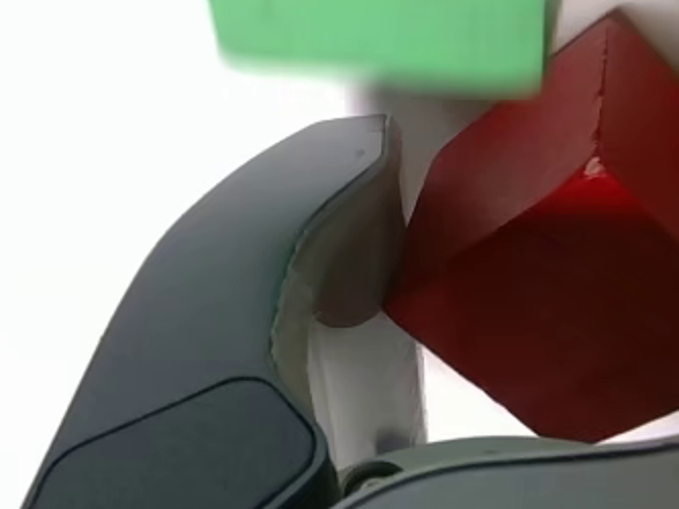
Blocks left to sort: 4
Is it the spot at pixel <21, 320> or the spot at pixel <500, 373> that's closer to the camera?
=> spot at pixel <500, 373>
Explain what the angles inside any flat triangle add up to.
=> The angles inside any flat triangle add up to 180 degrees.
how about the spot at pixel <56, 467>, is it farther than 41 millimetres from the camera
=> yes
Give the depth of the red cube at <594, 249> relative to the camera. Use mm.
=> 95
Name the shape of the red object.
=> A cube
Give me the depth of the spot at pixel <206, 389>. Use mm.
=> 77
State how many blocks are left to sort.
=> 4 blocks
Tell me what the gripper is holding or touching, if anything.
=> It seems to be touching the red block
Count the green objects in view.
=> One
